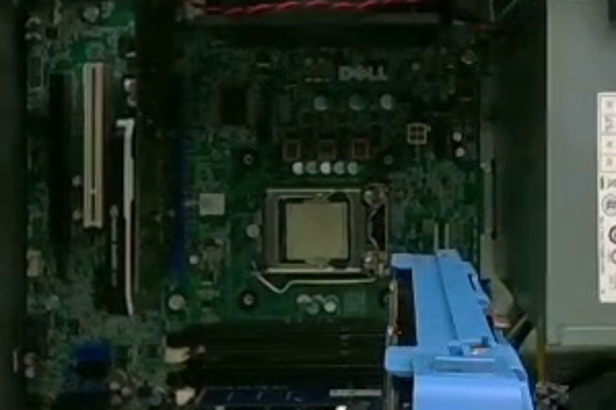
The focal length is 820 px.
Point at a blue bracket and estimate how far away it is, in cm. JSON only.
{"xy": [456, 367], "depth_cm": 15.0}
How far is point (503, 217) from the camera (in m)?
0.432
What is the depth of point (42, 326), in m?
0.431
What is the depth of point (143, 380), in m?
0.433
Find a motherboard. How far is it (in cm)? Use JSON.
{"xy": [303, 194], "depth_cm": 43.4}
